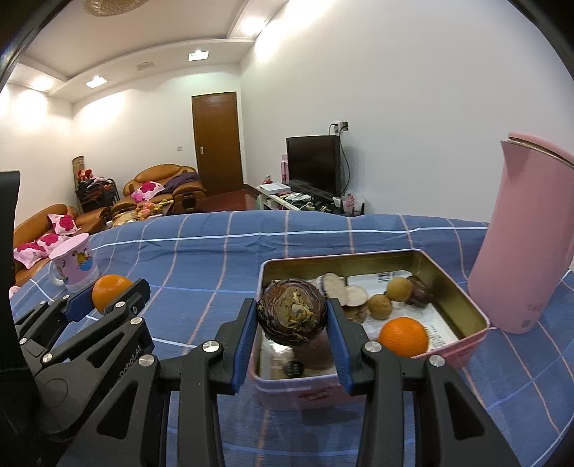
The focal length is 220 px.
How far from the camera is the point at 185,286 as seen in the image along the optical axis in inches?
11.05

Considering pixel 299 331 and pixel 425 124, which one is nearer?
pixel 299 331

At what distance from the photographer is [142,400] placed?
43 millimetres

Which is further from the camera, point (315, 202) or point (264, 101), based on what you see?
point (264, 101)

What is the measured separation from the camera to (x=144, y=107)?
2.845 metres

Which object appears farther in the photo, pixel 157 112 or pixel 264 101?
pixel 157 112

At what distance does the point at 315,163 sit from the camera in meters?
1.650

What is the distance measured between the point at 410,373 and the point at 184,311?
0.808ft

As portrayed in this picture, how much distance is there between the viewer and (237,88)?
3509 millimetres

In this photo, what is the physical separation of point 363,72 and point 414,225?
4.674ft

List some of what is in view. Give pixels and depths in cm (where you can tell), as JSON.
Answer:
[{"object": "tall pink jug", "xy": [527, 241]}, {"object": "dark brown round fruit", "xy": [291, 311], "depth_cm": 10.8}, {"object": "tin", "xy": [448, 284], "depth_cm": 18.8}]

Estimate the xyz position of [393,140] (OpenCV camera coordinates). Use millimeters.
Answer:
(619, -629, 1094)

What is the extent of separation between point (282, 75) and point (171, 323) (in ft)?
9.062

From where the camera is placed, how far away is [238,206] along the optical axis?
11.321 ft

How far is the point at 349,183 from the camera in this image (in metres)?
1.580

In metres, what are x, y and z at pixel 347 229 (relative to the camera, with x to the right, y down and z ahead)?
(0.081, -0.025, 0.301)

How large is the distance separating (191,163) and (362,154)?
11.460 ft

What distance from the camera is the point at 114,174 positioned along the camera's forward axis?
3.041m
